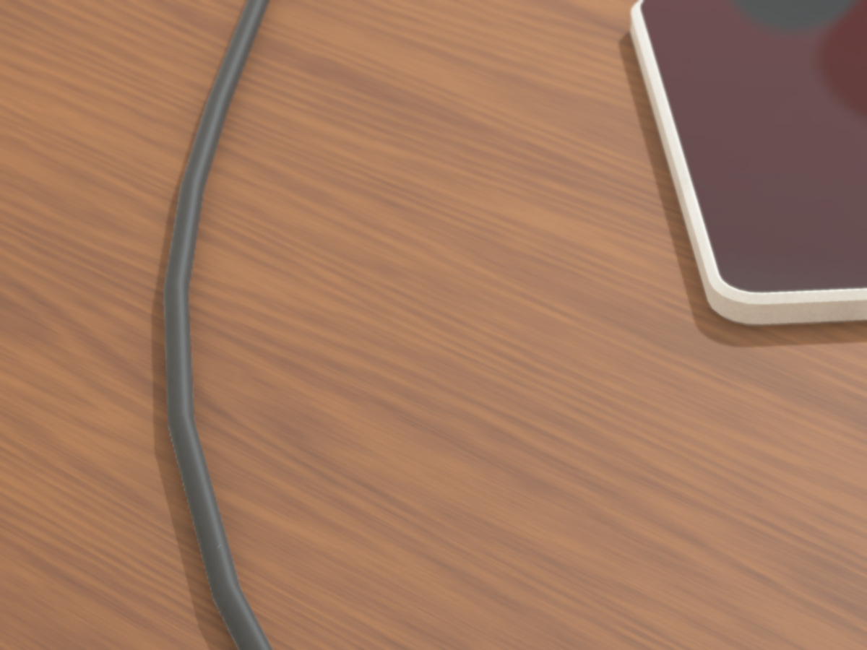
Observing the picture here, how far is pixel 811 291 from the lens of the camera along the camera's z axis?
547 millimetres

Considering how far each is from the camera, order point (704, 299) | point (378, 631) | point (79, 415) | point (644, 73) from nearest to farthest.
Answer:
point (378, 631)
point (79, 415)
point (704, 299)
point (644, 73)

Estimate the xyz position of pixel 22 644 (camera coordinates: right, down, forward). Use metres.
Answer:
(-0.073, 0.057, 0.466)

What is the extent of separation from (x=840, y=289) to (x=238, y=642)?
0.527 ft

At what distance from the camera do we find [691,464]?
51.0cm

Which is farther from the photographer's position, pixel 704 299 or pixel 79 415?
pixel 704 299

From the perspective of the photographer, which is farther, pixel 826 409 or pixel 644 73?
pixel 644 73

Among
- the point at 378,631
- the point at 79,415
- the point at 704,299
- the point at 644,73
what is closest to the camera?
the point at 378,631

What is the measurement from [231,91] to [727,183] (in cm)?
12.6

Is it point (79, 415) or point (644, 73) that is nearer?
point (79, 415)

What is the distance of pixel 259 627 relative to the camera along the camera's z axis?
463 mm

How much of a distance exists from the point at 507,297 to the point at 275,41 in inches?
5.18

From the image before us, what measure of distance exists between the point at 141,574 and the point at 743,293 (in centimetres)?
14.5

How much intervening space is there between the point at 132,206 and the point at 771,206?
144 mm

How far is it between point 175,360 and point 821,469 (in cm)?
13.2

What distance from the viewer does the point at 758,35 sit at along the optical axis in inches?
25.30

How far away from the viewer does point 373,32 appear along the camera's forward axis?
663mm

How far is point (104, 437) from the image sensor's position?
519 millimetres

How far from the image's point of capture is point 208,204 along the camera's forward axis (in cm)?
59.3

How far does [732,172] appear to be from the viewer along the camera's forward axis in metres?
0.587

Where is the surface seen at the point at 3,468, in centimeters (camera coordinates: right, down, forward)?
(-8.4, 2.8, 51.0)

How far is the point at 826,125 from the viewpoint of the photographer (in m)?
0.605

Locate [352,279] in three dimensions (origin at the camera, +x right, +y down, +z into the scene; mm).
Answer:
(-17, -10, 567)
